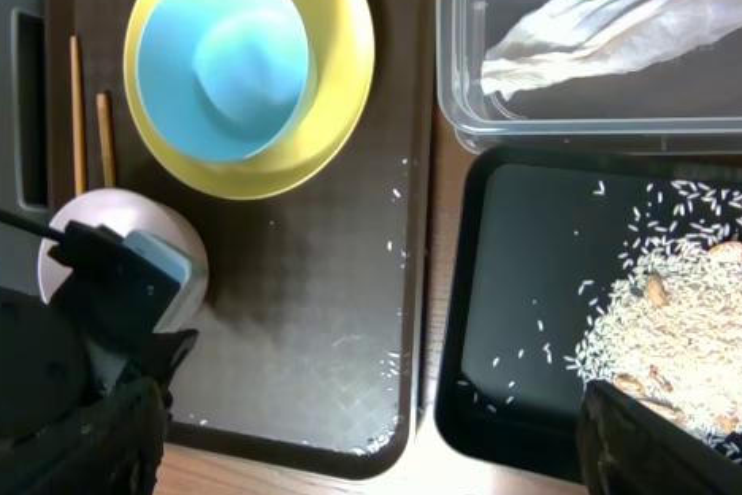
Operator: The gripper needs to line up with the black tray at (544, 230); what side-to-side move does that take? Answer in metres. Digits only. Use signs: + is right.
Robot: 0.110
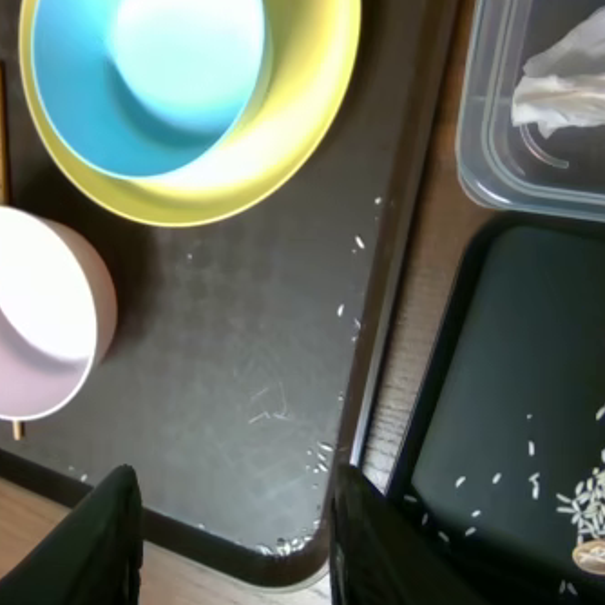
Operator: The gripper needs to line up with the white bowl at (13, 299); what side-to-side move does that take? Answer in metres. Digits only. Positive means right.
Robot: -0.136
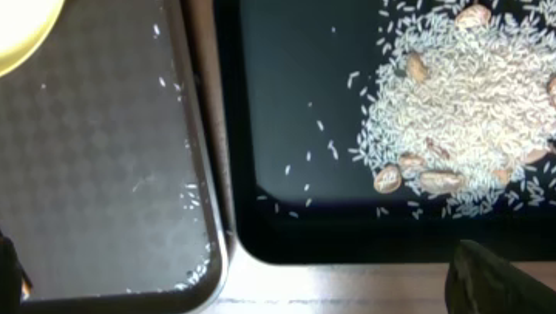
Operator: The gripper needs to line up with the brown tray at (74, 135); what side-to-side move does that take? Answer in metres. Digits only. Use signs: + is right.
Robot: -0.110
